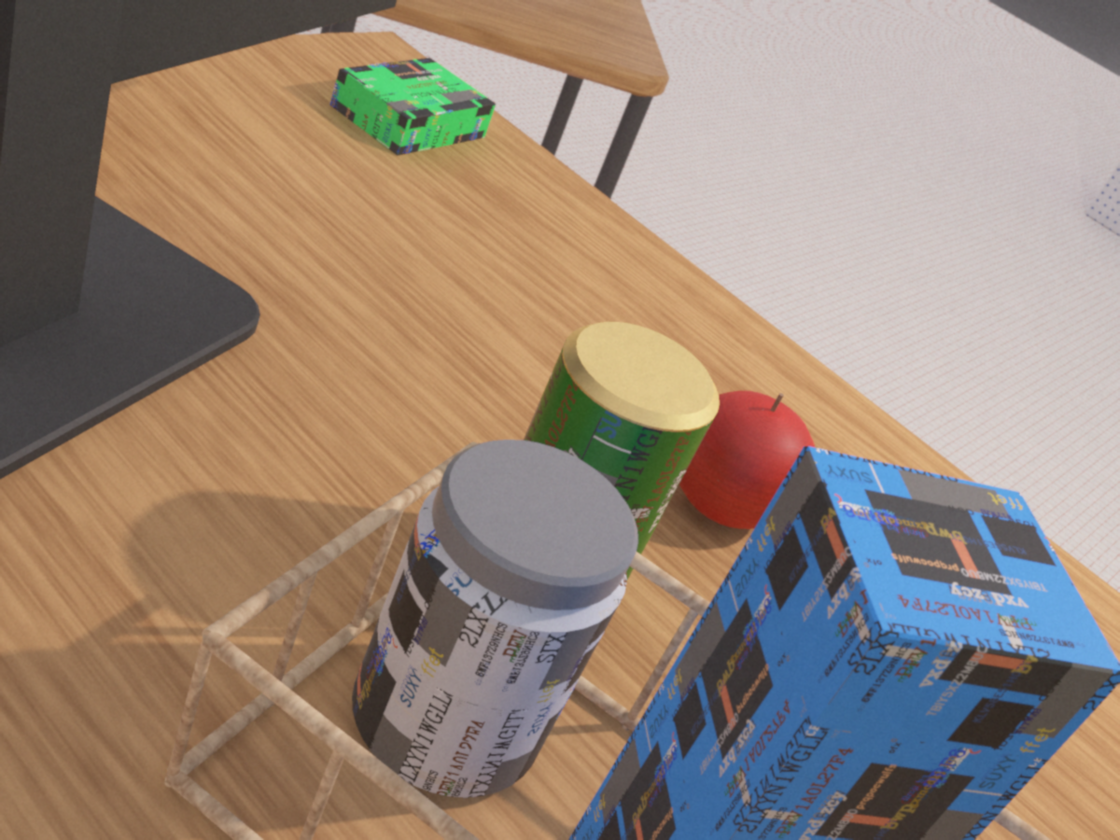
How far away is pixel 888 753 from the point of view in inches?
12.51

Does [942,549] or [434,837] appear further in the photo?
[434,837]

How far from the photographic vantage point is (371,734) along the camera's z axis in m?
0.448

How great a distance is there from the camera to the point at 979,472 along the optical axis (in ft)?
6.652

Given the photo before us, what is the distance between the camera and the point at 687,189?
2501 mm

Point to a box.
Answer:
(412, 105)

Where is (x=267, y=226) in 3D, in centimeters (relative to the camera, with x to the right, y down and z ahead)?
(-16.5, -10.9, 70.8)

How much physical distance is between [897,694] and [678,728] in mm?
92

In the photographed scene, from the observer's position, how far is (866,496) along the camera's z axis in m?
0.329

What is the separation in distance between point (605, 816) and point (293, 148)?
0.511 metres

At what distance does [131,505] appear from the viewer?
0.511 m

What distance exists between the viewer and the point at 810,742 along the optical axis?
1.021 ft

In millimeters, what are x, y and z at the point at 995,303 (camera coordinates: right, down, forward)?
(899, -240, 2591)

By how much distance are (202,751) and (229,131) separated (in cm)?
46.4

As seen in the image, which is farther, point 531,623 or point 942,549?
point 531,623

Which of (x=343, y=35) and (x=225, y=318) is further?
(x=343, y=35)

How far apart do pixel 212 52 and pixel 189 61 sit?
0.63 inches

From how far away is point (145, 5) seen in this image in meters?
0.547
